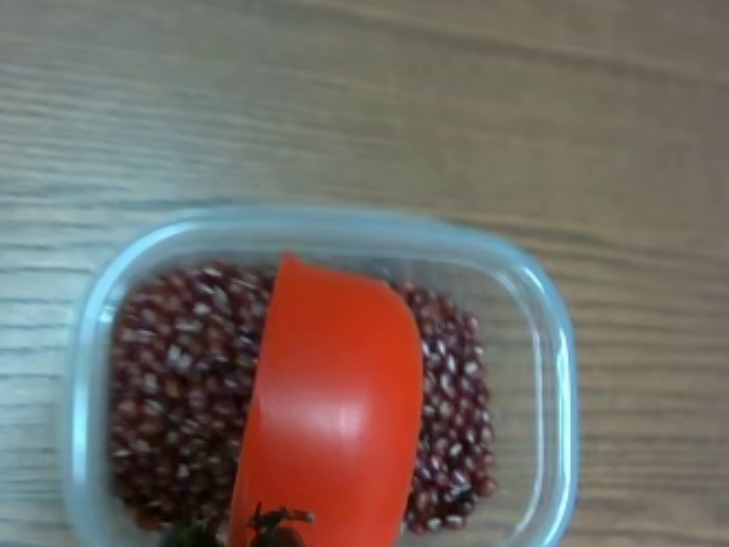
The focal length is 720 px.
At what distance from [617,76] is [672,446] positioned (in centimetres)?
17.2

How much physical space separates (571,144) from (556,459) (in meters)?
0.162

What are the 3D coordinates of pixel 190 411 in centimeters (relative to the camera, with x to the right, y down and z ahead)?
(-5.7, 4.5, 22.7)

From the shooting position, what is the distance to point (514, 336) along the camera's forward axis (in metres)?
0.255

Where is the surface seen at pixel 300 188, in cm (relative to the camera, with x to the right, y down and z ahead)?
(-2.7, -3.5, 29.4)

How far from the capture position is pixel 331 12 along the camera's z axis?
0.310 m

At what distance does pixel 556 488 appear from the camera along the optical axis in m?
0.236

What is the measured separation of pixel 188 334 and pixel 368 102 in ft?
0.449

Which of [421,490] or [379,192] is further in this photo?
[379,192]

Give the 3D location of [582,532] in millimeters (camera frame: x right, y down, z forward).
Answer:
(92, 112, 321)

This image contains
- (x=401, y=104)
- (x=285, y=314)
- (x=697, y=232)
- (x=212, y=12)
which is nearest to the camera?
(x=285, y=314)

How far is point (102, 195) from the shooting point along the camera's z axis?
264 millimetres

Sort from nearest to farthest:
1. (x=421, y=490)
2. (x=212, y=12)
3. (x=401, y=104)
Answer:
(x=421, y=490), (x=212, y=12), (x=401, y=104)

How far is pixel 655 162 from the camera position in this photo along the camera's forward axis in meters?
0.360

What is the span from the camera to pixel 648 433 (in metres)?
0.340

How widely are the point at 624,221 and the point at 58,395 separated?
260 mm

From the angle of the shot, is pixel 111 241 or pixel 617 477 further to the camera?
pixel 617 477

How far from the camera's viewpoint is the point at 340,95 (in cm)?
30.6

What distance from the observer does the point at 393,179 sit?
1.015 feet

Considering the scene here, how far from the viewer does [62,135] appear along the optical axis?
261 mm

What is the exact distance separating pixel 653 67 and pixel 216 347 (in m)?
0.259

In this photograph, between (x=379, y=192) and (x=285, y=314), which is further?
(x=379, y=192)

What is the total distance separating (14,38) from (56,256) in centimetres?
8.6
